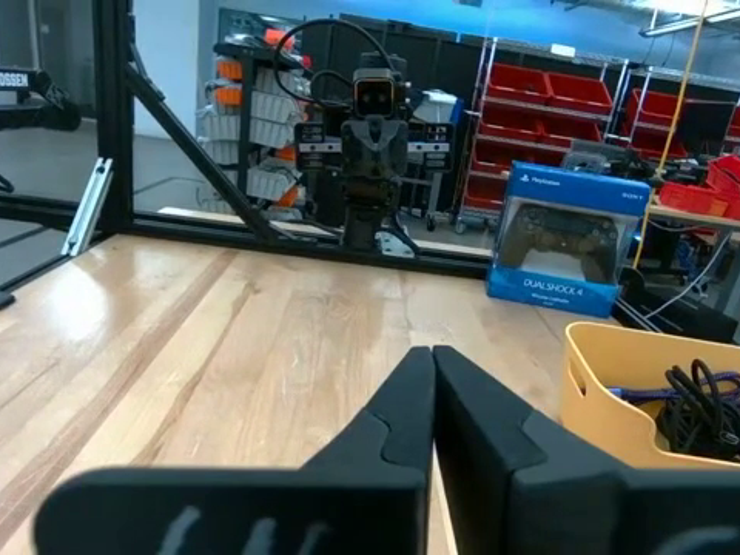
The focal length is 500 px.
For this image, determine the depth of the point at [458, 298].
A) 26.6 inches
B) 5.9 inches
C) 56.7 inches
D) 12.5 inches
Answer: A
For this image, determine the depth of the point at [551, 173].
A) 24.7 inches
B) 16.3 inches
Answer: A
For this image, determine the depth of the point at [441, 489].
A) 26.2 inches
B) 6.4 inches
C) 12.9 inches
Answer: C
